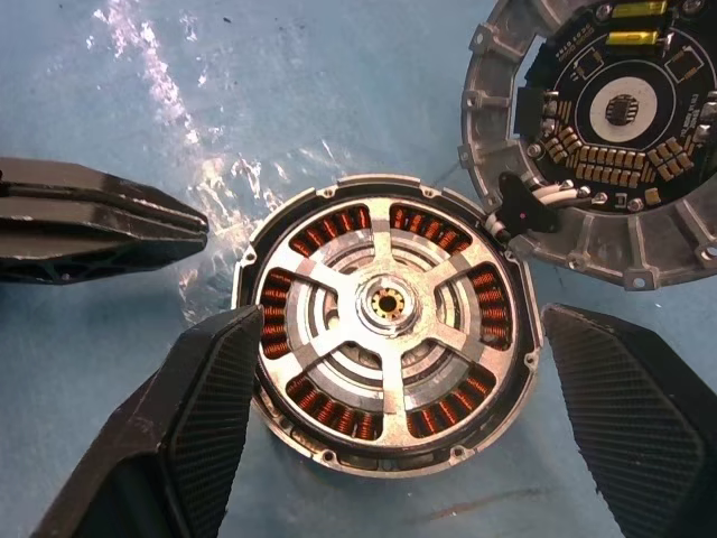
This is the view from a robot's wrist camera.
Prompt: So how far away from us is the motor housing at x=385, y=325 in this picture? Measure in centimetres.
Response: 13.8

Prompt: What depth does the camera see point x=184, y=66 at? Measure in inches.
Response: 8.6

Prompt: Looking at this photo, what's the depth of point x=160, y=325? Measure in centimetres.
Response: 16.5

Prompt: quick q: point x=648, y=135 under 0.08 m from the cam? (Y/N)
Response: N

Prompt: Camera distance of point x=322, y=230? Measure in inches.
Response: 5.9

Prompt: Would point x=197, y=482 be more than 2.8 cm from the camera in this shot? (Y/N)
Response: Y

